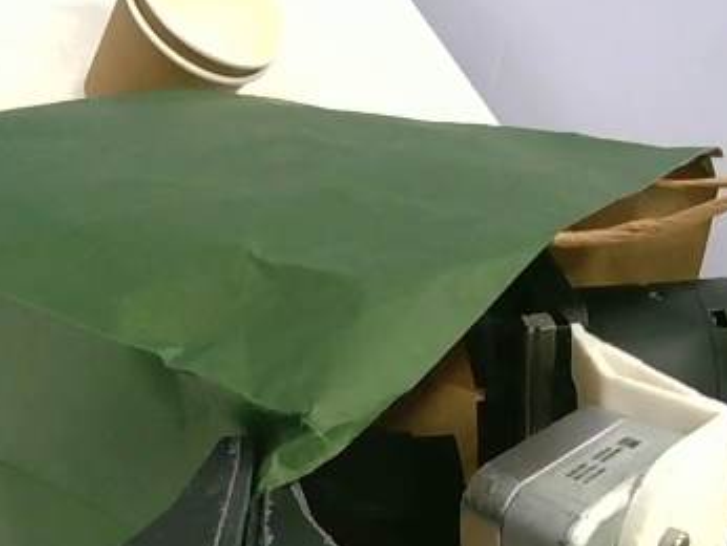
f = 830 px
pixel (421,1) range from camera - 84cm
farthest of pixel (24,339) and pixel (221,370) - Pixel (24,339)
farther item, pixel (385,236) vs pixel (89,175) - Pixel (89,175)
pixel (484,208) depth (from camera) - 18cm
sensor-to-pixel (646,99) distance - 76cm
